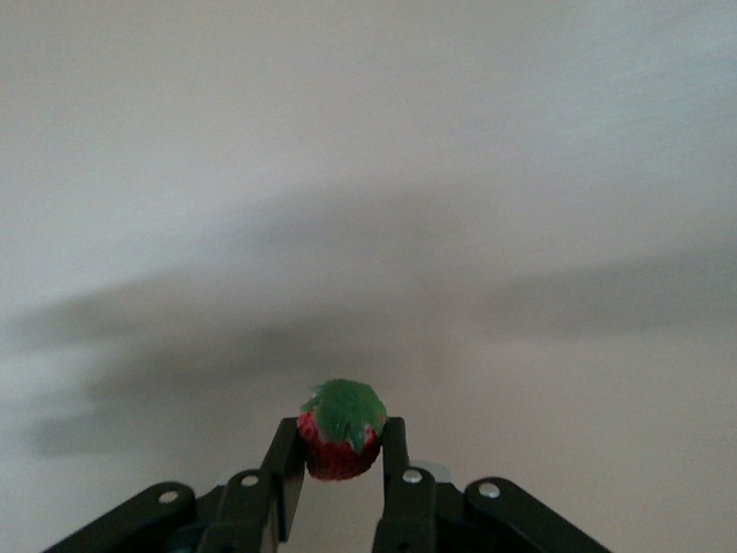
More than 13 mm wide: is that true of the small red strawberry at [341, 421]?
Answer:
yes
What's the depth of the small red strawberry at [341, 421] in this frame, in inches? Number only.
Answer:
5.6
